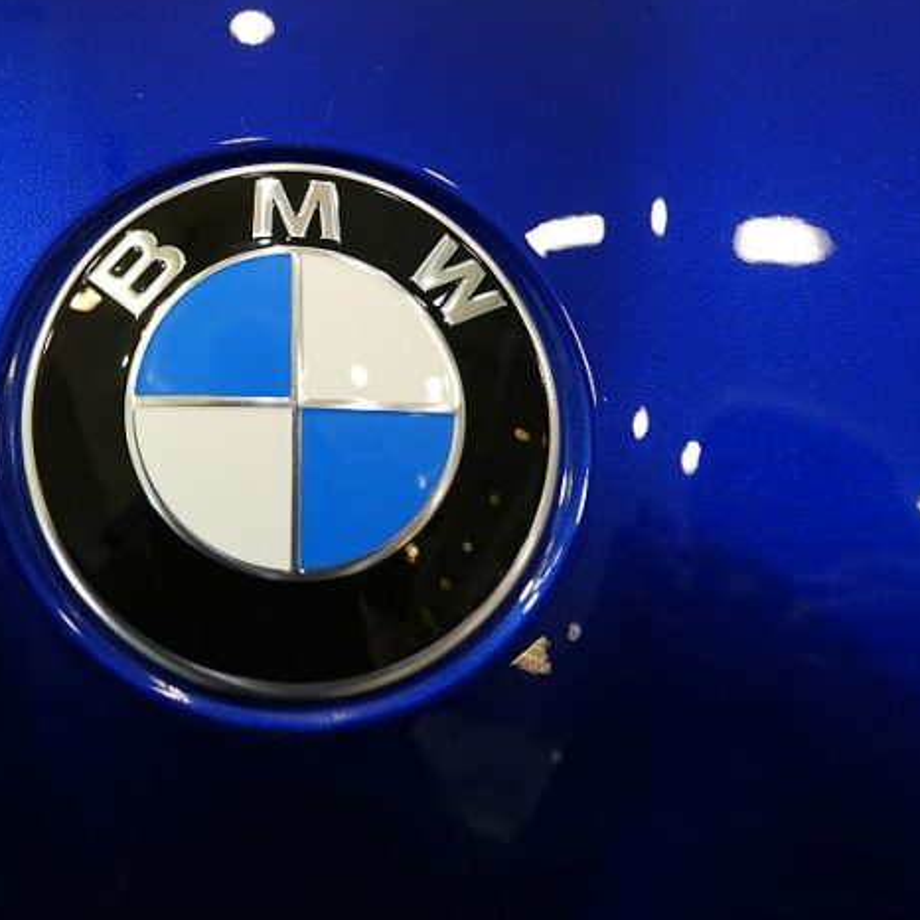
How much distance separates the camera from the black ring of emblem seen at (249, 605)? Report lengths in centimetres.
about 29.8 centimetres
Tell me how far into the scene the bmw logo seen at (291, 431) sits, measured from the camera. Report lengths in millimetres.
about 299 millimetres
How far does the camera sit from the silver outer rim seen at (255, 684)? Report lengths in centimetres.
about 29.9 centimetres
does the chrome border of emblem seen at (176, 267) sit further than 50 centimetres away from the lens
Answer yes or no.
no
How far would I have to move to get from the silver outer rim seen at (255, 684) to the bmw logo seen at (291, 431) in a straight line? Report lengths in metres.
about 0.038 metres
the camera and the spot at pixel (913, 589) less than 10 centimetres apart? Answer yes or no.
no
